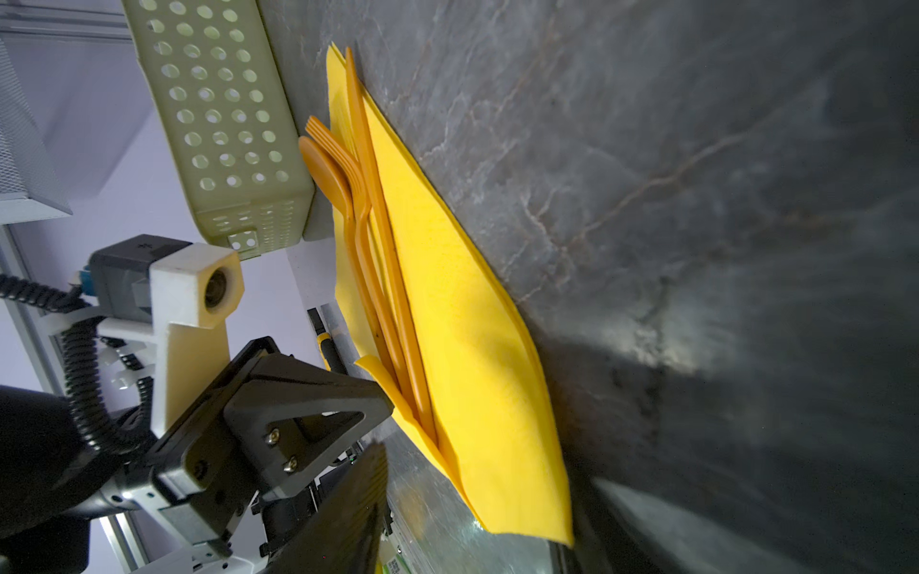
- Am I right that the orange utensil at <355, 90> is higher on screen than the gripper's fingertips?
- Yes
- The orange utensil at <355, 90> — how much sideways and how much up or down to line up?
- Left by 4.2 cm, up by 9.2 cm
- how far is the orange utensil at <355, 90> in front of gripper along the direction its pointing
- 8.8 cm
